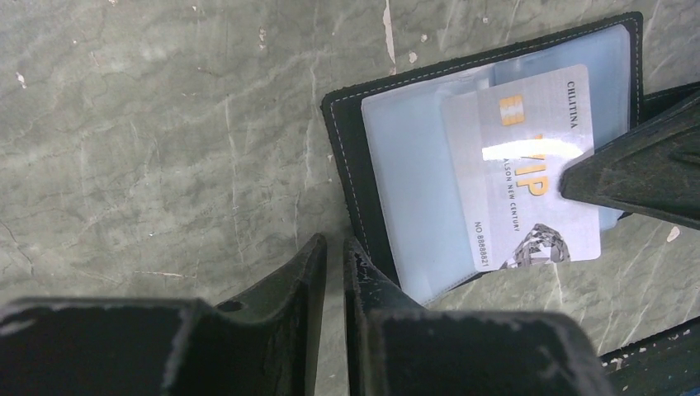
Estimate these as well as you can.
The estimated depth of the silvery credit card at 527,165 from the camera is 0.151m.
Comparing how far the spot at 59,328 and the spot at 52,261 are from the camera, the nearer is the spot at 59,328.
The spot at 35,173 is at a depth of 0.118m.
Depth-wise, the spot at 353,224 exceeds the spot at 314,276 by 0.049m.
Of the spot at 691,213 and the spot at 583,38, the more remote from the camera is the spot at 583,38.
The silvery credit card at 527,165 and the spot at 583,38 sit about 0.061m from each other.
